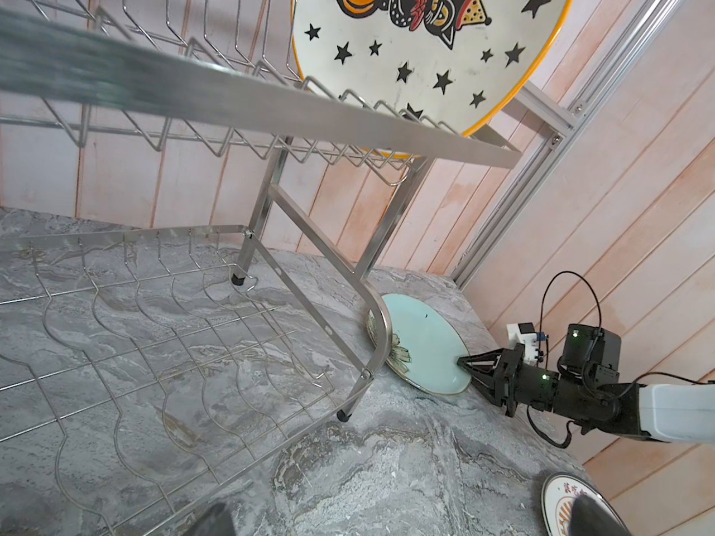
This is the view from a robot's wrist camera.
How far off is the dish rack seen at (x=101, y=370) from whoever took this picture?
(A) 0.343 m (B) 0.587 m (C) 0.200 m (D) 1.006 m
(A) 0.343 m
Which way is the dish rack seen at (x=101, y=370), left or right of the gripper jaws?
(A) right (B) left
(B) left
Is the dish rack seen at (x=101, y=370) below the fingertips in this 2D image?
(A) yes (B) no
(B) no
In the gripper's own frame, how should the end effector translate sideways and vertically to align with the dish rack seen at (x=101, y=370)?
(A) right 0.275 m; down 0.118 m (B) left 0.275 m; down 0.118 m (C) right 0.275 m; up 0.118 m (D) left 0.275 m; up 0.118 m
(B) left 0.275 m; down 0.118 m
